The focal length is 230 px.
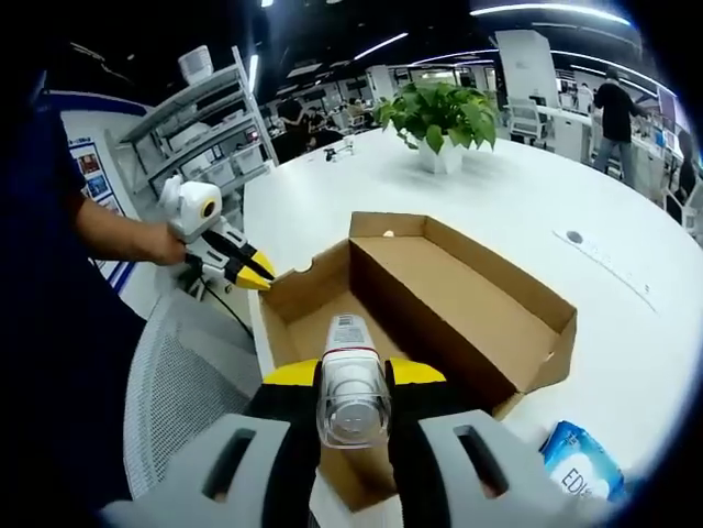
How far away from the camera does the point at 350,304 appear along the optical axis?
0.355 m

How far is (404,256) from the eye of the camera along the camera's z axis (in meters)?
0.307

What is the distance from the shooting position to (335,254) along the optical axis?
13.15 inches

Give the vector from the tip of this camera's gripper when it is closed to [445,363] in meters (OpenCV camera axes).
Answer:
(0.087, 0.054, 0.086)

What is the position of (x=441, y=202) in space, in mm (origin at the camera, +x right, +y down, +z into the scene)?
(213, -138, 519)

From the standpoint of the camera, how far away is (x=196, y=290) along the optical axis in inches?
74.01

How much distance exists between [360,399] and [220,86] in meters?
2.851

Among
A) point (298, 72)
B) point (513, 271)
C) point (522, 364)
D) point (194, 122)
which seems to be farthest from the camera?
point (298, 72)

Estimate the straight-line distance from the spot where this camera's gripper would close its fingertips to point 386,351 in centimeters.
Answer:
16.4

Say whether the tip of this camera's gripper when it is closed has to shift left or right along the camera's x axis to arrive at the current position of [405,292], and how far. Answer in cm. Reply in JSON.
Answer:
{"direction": "right", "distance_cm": 4.6}

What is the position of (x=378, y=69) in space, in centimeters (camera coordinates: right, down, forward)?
(72.1, -533.8, 484.8)

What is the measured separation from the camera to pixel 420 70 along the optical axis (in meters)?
4.733

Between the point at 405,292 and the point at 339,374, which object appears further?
the point at 405,292

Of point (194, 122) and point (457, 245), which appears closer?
point (457, 245)

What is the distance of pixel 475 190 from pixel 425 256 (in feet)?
1.117

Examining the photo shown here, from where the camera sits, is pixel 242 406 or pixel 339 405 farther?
pixel 242 406

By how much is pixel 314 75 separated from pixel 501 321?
6.689 meters

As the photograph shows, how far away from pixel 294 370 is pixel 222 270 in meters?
0.229

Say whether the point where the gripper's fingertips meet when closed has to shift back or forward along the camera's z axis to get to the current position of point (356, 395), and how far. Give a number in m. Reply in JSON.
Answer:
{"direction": "back", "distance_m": 0.051}

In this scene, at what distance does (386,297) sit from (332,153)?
3.660 feet

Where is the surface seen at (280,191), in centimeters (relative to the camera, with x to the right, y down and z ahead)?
(-31.9, -30.2, 96.1)

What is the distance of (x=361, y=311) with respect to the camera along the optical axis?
338 mm

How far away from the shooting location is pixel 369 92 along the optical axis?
5.234 metres

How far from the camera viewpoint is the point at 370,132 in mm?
1599

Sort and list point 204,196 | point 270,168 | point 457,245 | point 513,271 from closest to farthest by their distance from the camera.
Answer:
point 204,196, point 513,271, point 457,245, point 270,168

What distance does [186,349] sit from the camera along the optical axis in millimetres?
244

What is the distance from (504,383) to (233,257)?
1.100 ft
